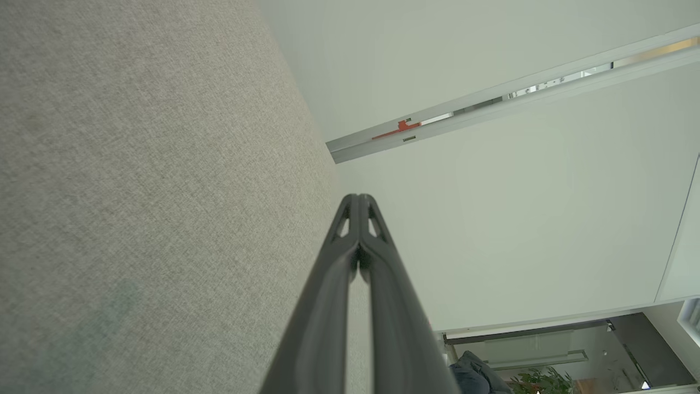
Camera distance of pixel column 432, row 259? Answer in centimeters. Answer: 97.8 cm
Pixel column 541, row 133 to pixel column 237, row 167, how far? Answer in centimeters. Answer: 77.0 cm
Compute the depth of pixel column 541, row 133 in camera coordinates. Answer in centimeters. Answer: 68.8 cm
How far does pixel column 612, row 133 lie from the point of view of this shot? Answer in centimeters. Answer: 65.8 cm
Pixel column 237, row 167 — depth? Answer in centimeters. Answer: 22.1 cm
